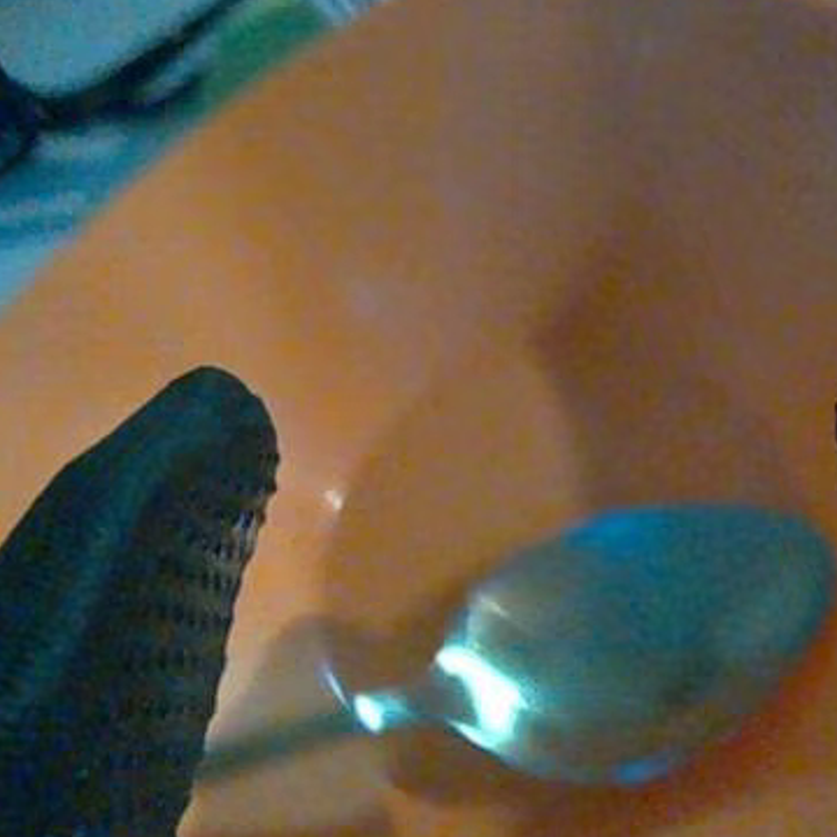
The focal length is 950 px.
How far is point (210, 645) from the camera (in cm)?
8.4
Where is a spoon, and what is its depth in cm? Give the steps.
Position in the image: (628, 638)
Edge pixels: (472, 592), (588, 783)
Size in the image = √((588 - 472)² + (783 - 592)²) = 223 px
Physical size ≈ 3.6 cm
Distance from the camera = focal length × physical size / size in the image = 950 × 3.6 / 223 = 15.3 cm
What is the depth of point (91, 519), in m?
0.07
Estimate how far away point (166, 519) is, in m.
0.07
